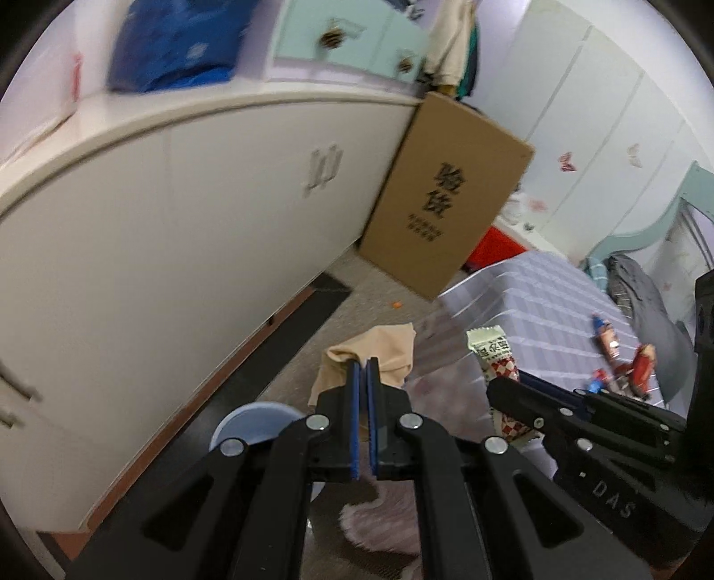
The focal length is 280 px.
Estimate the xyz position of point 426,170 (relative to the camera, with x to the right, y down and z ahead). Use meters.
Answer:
(0.252, -0.481, 0.933)

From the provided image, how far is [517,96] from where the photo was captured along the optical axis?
1016 mm

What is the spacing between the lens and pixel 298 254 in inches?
31.44

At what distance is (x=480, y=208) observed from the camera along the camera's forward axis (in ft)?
3.030

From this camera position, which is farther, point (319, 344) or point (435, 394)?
point (319, 344)

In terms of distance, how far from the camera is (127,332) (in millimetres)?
325

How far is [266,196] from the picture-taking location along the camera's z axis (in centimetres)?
48.7

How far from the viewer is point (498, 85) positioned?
102.6 cm

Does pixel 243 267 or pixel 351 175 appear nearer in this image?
pixel 243 267

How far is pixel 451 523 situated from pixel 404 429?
1.42 inches

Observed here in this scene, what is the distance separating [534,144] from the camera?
45.02 inches

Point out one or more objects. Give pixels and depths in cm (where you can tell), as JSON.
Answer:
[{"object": "pale blue bin", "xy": [254, 422], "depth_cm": 57.4}, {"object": "grey floor", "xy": [379, 294], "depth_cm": 121.4}, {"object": "crumpled tan paper scrap", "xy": [379, 352]}, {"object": "long white cabinet", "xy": [178, 222], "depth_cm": 32.5}, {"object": "tall cardboard box", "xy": [446, 196], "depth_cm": 96.0}]

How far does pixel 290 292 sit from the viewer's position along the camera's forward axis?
93.3 cm

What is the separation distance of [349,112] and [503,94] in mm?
1203

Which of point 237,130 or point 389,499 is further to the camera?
point 389,499

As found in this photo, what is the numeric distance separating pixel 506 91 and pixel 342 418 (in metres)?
1.720

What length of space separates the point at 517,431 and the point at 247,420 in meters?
0.582

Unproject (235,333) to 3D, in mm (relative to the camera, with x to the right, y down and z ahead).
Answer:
(-352, 102, 719)
